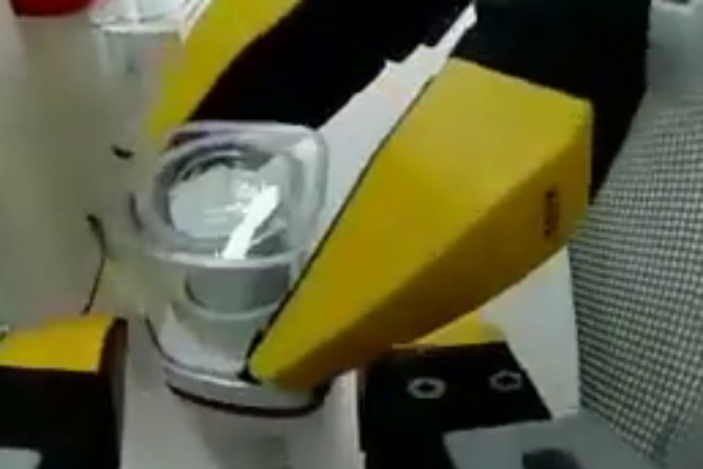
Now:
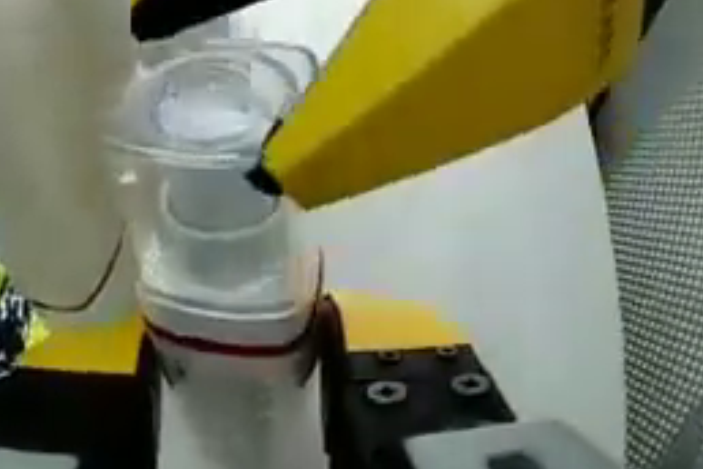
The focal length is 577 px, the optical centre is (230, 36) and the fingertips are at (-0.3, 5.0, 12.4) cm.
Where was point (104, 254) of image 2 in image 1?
[86, 287]
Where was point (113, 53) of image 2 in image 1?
[87, 113]
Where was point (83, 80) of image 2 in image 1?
[63, 141]
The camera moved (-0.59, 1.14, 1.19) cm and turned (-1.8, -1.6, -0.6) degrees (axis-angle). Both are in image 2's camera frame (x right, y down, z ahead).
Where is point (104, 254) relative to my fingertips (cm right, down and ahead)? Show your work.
In image 1: (86, 287)
Lens distortion: too large to triangulate
Estimated depth ≈ 14.8 cm
Right of the camera ≈ -3.5 cm
Down from the camera ≈ 6.0 cm
From the fingertips = (right, down, depth) − fingertips = (-3.5, 6.0, 14.8) − (-0.3, 5.0, 12.4) = (-3.2, 1.0, 2.4) cm
Between the fingers? no
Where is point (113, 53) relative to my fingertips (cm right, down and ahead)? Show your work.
In image 1: (87, 113)
Lens distortion: small
With the camera's turn undone = (87, 113) rotated by (1.8, 1.6, 0.6) degrees = (104, 93)
Parallax in y = 93 − 53 = 40 px
Pixels from centre = 93 − 36 = 57 px
Depth = (focal length × move down − pixels from centre × move ahead) ÷ parallax = (577 × 1.14 − 57 × 1.19) ÷ 40 = (657.78 − 67.83) ÷ 40 = 589.95 ÷ 40 = 14.7 cm
Right of the camera = (x − centre x) × depth ÷ focal length = (113 − 230) × 14.7 ÷ 577 = -3.0 cm
Down from the camera = (y − centre y) × depth ÷ focal length = (53 − 36) × 14.7 ÷ 577 = 0.4 cm
From the fingertips = (right, down, depth) − fingertips = (-3.0, 0.4, 14.7) − (-0.3, 5.0, 12.4) = (-2.7, -4.6, 2.3) cm
Between the fingers? no
